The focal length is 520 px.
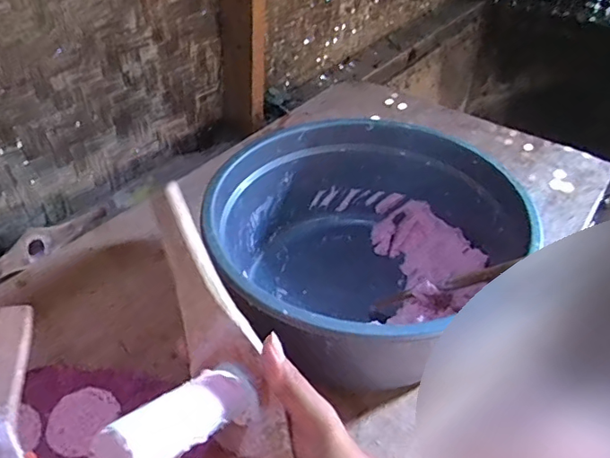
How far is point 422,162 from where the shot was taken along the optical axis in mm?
803

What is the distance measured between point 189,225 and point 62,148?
28.77 inches

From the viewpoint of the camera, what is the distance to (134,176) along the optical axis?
44.10 inches

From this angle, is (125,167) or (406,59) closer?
(125,167)

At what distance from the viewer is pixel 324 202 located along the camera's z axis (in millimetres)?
880

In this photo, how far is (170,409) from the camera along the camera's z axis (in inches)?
11.04

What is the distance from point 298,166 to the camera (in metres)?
0.82

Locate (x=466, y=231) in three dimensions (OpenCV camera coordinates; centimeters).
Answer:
(24.2, 0.3, 78.3)

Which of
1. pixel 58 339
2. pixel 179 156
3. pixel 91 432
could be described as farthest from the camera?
pixel 179 156

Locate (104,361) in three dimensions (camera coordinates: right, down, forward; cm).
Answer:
(-26.4, 17.4, 67.9)

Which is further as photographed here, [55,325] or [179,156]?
[179,156]

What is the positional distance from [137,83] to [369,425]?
787mm

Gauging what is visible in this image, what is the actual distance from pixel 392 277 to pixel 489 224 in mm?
169

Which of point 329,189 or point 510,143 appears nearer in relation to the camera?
point 329,189

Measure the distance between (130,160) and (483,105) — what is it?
62.63 inches

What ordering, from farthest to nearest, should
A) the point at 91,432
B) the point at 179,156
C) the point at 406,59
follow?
the point at 406,59 → the point at 179,156 → the point at 91,432

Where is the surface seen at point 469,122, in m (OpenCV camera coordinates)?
(0.362, -0.234, 1.150)

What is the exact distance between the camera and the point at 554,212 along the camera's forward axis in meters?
0.94

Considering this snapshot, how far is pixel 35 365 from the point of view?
2.197 feet

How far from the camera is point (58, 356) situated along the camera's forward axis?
2.251 feet

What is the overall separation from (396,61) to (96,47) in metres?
0.92

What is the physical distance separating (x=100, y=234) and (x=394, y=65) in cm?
103.1

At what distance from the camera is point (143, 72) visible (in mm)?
1037
